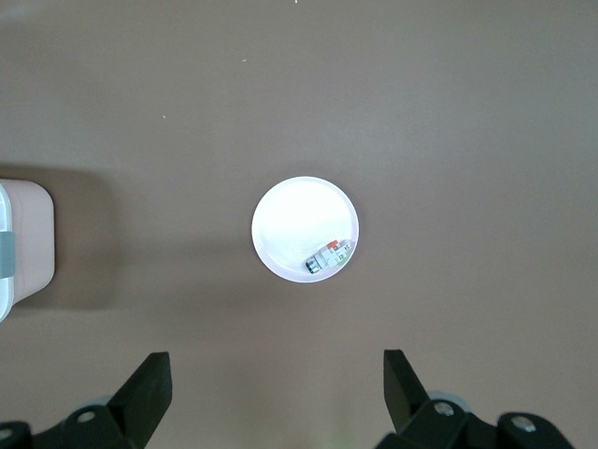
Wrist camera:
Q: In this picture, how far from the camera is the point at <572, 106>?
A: 612 millimeters.
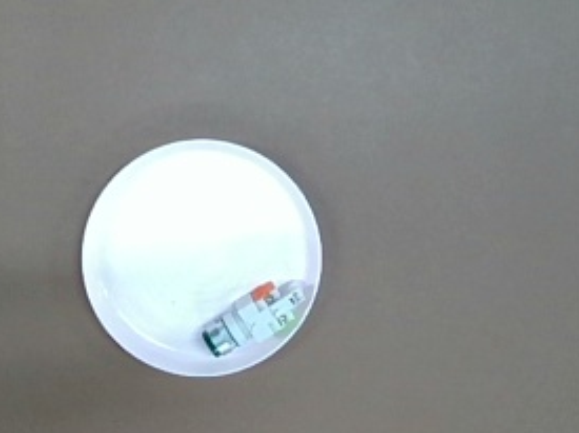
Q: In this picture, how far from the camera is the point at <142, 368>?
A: 642 millimeters.
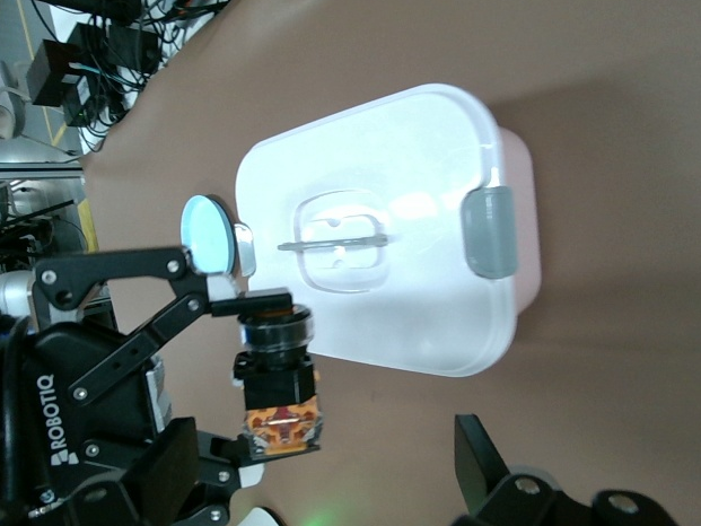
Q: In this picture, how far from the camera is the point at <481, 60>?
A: 449 millimeters.
